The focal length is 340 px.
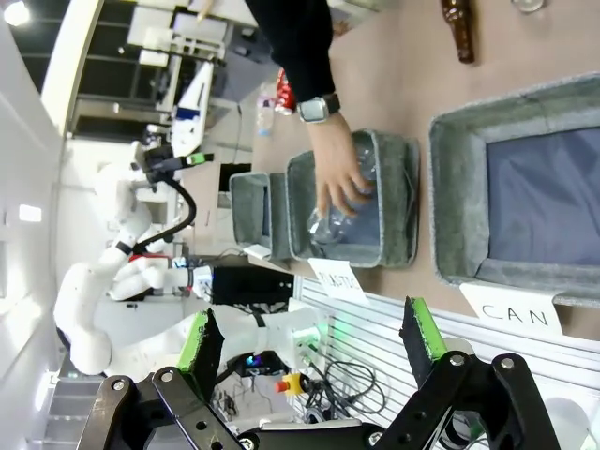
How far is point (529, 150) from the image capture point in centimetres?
37.1

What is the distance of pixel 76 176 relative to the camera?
5033mm

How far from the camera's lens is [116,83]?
16.875ft

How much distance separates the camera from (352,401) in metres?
0.865

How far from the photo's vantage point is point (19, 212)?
9.429 ft

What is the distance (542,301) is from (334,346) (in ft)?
2.423

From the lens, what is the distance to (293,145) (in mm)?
936

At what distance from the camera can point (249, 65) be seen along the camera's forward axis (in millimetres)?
3714

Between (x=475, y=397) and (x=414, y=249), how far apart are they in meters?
0.478

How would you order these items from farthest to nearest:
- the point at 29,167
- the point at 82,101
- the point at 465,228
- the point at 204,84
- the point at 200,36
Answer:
the point at 82,101
the point at 200,36
the point at 29,167
the point at 204,84
the point at 465,228

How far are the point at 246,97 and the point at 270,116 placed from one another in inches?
118.94

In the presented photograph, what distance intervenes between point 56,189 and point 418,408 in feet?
20.453

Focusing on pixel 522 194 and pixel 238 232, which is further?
pixel 238 232

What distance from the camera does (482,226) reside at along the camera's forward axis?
0.432 m

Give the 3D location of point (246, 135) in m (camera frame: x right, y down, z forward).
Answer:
(-0.522, -0.941, 3.214)

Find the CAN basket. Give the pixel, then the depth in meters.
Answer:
[457, 178], 0.441 meters

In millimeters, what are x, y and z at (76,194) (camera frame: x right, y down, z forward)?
(-3845, -653, 5010)

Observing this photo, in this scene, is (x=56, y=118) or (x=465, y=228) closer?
(x=465, y=228)
